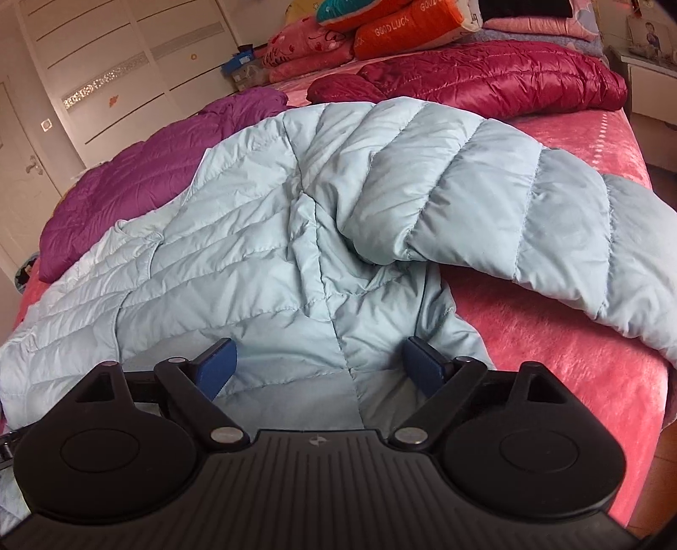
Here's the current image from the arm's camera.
* **proximity winner the spot at (400,282) vs the spot at (144,103):** the spot at (400,282)
* **the spot at (584,391) depth from viewpoint:** 9.6 cm
* **nearer item, the spot at (272,52) vs the spot at (283,254):** the spot at (283,254)
* **the spot at (410,119) depth (from camera):** 19.8 cm
* **Distance (the spot at (283,254), the spot at (410,119)):** 13.2 cm
* **lens-to-spot at (304,26) distance:** 115.0 cm
